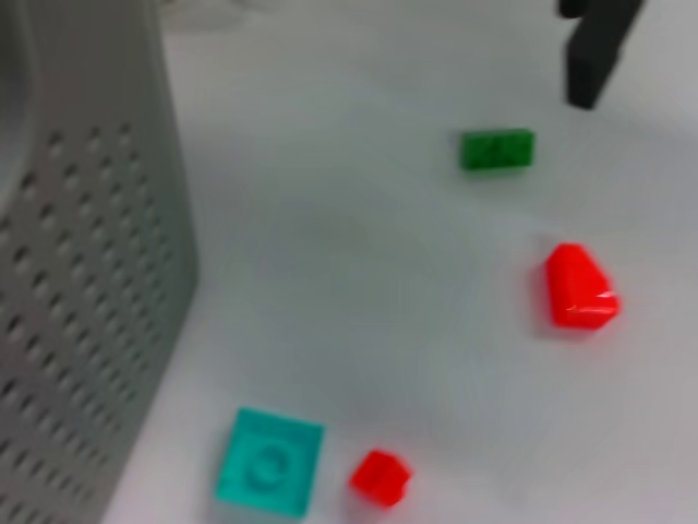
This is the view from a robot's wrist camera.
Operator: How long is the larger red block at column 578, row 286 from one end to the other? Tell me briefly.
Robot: Approximately 0.035 meters.
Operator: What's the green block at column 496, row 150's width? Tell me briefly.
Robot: Approximately 0.018 meters.
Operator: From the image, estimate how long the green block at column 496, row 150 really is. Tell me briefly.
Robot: Looks like 0.033 meters.
